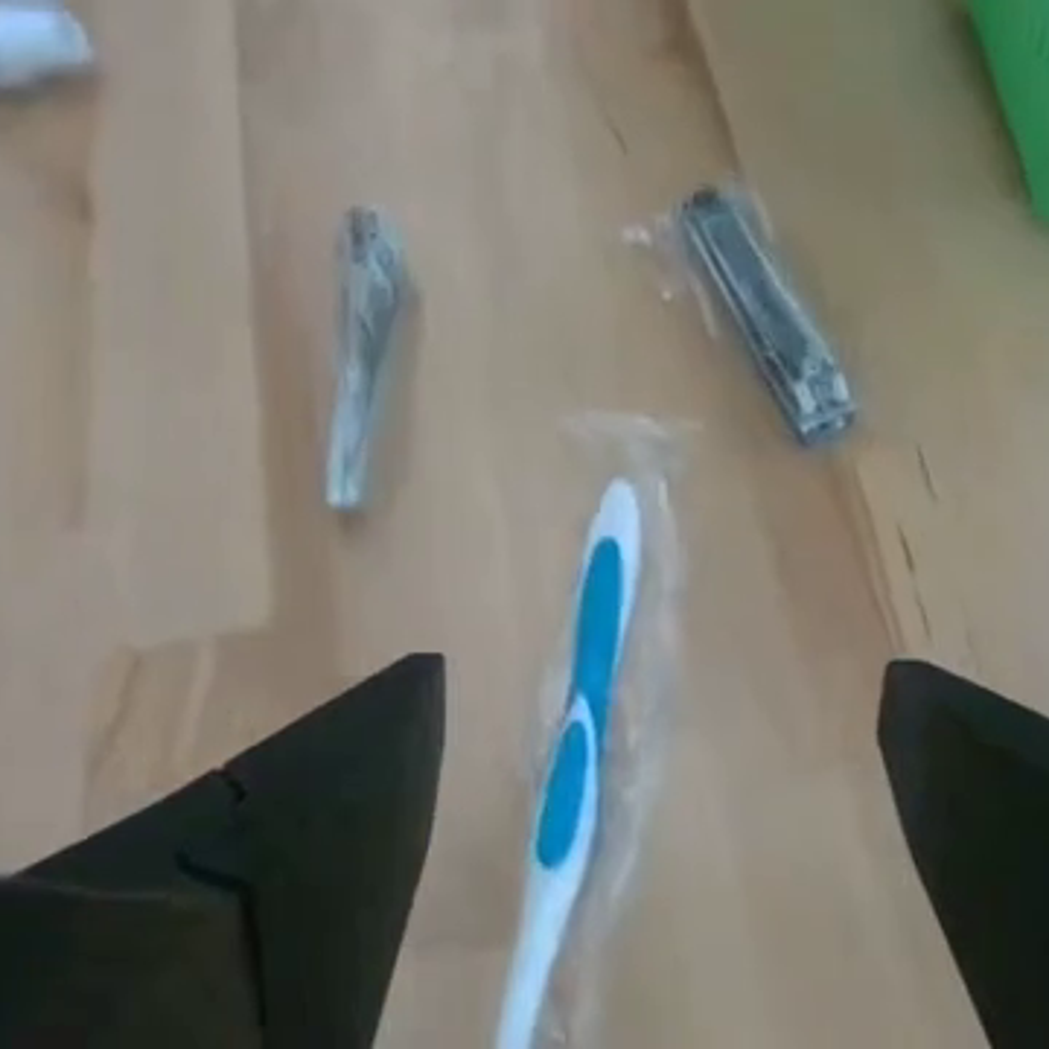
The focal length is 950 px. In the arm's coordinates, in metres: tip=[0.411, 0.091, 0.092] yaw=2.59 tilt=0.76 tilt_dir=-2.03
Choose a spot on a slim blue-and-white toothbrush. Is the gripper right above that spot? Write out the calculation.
Slim blue-and-white toothbrush: pixel (578, 750)
Spot straight below the gripper: (678, 797)
Gap right in the image ≈ -0.021 m
Gap up in the image ≈ 0.009 m
Image right, in the arm's axes = (cos(yaw), sin(yaw)) = (cos(2.59), sin(2.59)) = (-0.852, 0.524)
Image up, in the arm's axes = (-sin(yaw), cos(yaw)) = (-0.524, -0.852)
Move = gap right * image right + gap up * image up = -0.021 * (-0.852, 0.524) + 0.009 * (-0.524, -0.852) = (0.013, -0.019) m
New position = tip + move = (0.411, 0.091) + (0.013, -0.019) = (0.424, 0.072) m
Distance to move = sqrt(0.013^2 + (-0.019)^2) = 0.023 m
Lined up (within 0.02 m)? 0.023 >= 0.02, so no
